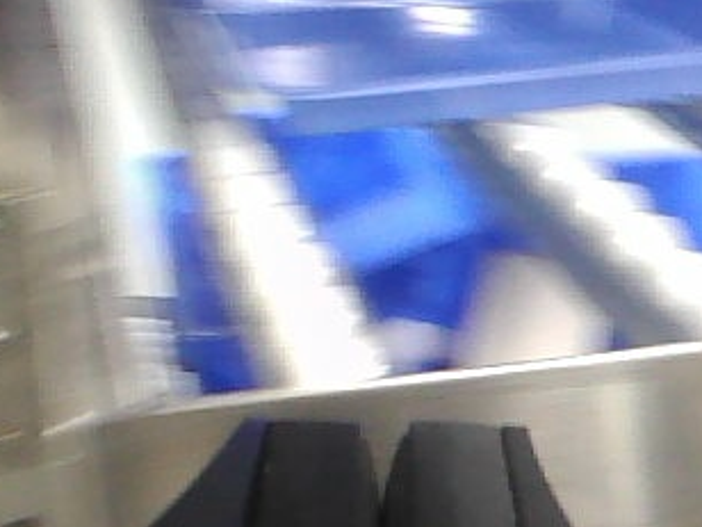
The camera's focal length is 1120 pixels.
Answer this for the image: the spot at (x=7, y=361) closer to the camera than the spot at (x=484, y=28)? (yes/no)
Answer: yes
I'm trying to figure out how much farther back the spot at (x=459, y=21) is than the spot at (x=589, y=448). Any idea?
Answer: 37.4 cm
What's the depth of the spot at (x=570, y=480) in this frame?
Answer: 34.3 cm
